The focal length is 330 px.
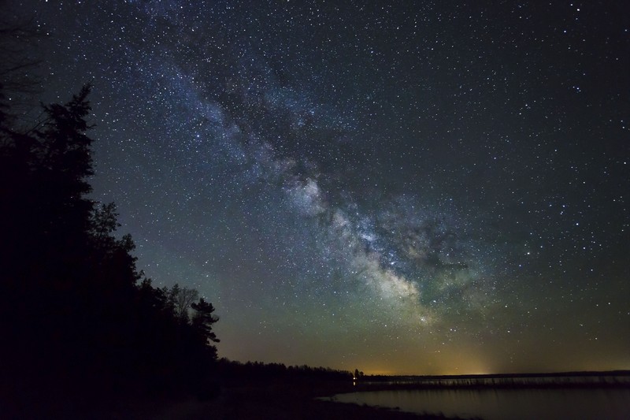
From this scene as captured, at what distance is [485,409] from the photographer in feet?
141

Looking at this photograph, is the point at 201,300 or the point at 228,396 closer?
the point at 228,396

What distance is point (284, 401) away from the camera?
1597 inches

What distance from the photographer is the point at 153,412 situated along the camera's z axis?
2078 cm

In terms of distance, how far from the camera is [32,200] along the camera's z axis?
12609mm

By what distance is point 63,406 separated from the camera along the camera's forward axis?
1341 cm

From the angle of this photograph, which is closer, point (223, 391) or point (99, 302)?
point (99, 302)

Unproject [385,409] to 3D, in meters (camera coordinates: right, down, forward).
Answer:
(8.23, 23.26, 39.00)

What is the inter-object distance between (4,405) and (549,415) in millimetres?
44074

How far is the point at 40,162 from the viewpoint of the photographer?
45.5ft

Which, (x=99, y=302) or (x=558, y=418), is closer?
(x=99, y=302)

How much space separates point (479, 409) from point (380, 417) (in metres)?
21.7

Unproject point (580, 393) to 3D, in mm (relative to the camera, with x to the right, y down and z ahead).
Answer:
(51423, 35501, 64625)

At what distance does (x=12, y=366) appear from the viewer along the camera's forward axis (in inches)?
484

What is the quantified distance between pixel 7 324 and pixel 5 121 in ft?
32.7

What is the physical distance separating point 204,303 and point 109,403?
125 feet

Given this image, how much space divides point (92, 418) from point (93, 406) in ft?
5.08

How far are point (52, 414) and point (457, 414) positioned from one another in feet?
129

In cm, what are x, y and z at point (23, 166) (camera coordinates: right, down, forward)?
(-951, -141, 1089)

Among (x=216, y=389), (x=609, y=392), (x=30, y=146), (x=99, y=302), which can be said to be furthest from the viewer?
(x=609, y=392)

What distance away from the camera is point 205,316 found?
54.5 meters

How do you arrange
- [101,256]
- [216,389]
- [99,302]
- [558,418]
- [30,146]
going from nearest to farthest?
1. [30,146]
2. [99,302]
3. [101,256]
4. [558,418]
5. [216,389]

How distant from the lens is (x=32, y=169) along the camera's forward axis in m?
14.9
